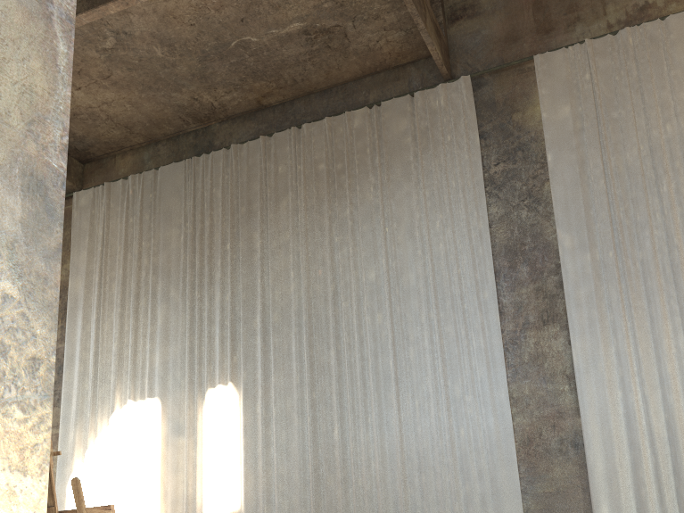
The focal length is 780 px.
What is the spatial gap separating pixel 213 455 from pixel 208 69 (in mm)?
6161

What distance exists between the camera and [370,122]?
1297 cm

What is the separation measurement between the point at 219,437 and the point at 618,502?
19.5 feet

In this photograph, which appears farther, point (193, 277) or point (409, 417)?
point (193, 277)

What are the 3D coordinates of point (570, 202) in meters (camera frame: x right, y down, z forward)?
(3.20, -0.76, 11.02)

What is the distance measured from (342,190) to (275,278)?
176cm

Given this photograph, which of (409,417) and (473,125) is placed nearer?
(409,417)

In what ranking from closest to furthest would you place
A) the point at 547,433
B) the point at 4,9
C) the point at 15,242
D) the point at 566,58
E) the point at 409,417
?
1. the point at 15,242
2. the point at 4,9
3. the point at 547,433
4. the point at 409,417
5. the point at 566,58

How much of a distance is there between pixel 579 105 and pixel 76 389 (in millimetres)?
9323

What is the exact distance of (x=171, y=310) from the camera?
521 inches

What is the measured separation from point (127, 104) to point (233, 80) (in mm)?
1934

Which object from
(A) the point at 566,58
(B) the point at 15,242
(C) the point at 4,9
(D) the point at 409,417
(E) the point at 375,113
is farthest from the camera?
(E) the point at 375,113

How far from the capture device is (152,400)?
502 inches

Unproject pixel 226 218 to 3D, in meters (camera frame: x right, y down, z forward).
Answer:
(-1.93, -0.62, 13.47)

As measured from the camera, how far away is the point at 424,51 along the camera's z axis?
1300 centimetres

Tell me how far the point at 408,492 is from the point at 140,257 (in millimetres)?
6487

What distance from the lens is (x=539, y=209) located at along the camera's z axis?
446 inches

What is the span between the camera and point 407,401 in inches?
430

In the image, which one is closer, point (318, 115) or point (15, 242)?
point (15, 242)

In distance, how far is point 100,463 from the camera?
1270 centimetres

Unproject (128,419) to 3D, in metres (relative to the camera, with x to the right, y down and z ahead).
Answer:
(-3.47, 2.66, 12.71)

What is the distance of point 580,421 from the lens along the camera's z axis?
393 inches

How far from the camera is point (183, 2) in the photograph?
11.9 meters
